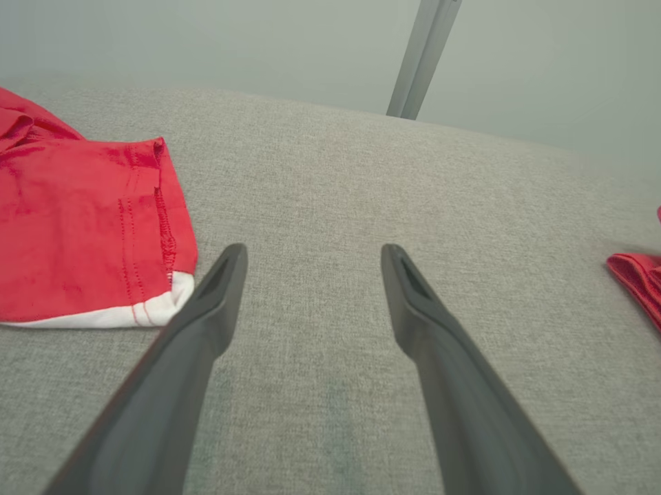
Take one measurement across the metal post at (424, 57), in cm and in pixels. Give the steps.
Real size ~ 6.7 cm
Endpoints: (405, 51), (438, 62)
Size in pixels = sqrt((438 - 405)**2 + (62 - 51)**2) = 35 px
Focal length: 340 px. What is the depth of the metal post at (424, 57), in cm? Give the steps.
Distance from the camera = focal length * real size / size in pixels = 340 * 6.7 / 35 = 65.1 cm
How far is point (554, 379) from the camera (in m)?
0.157
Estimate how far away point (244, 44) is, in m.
0.605
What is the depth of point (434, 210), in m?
0.236
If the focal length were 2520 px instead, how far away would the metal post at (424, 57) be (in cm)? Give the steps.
Distance from the camera = focal length * real size / size in pixels = 2520 * 6.7 / 35 = 482.4 cm
